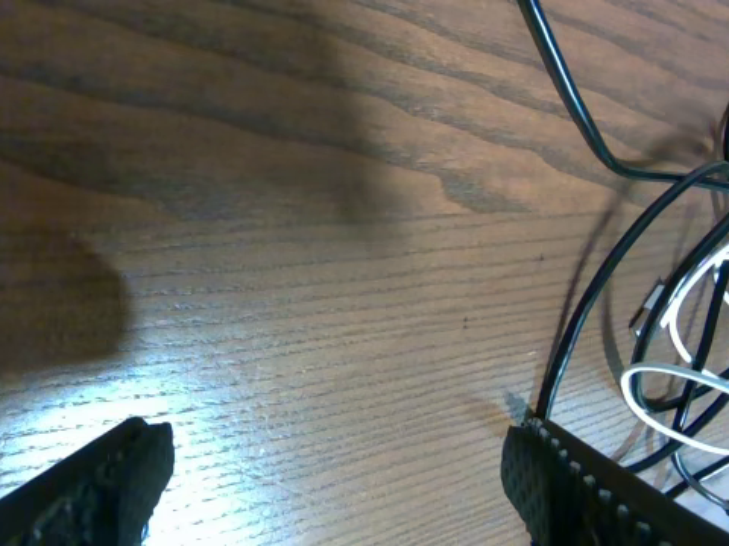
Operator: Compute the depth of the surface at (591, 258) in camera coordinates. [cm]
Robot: About 19.6 cm
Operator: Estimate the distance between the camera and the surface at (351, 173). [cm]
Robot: About 13.0 cm
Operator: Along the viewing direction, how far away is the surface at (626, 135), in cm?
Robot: About 19.1 cm
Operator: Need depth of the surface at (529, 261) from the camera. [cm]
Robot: About 17.6 cm
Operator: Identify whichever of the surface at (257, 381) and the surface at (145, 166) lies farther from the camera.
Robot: The surface at (257, 381)
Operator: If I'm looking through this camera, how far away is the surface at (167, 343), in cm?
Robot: About 11.3 cm
